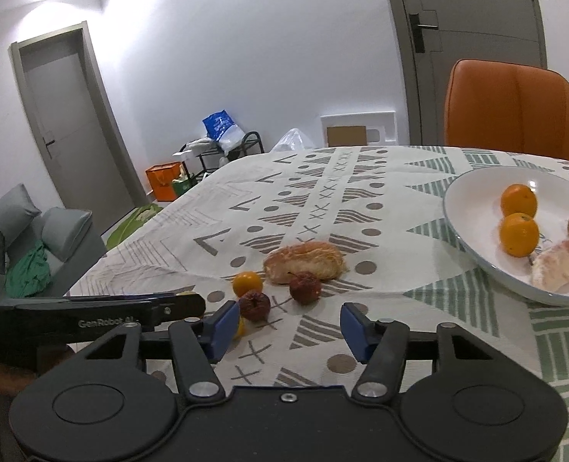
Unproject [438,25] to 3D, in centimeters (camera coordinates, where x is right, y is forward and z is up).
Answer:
(79.4, 104.5, 108.4)

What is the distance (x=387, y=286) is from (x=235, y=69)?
189.9cm

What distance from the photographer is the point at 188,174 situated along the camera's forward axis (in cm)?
214.6

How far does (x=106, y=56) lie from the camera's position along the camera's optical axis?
1.911 metres

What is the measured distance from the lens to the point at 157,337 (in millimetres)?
83

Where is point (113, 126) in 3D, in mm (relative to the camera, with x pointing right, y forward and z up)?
(-1571, 2176, 975)

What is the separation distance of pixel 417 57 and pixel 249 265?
153.6cm

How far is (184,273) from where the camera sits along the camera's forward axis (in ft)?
0.939

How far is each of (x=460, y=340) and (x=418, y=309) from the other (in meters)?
0.118

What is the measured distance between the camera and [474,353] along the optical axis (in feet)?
0.217

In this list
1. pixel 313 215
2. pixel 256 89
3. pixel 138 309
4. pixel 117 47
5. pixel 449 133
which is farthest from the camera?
pixel 117 47

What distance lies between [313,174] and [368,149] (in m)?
0.125

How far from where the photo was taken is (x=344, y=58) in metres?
1.395

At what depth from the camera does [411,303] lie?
0.616 feet

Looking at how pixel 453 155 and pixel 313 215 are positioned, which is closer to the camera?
pixel 313 215

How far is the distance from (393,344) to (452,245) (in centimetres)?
18.9

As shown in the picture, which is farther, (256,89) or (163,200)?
(163,200)

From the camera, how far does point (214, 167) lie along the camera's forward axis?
2078 mm

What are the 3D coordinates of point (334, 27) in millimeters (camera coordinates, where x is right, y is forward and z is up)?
(277, 1297, 1147)

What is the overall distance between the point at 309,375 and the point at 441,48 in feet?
5.375

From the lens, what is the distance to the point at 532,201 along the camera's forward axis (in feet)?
0.636

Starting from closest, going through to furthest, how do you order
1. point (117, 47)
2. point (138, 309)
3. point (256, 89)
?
point (138, 309) < point (256, 89) < point (117, 47)

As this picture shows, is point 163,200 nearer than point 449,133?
No
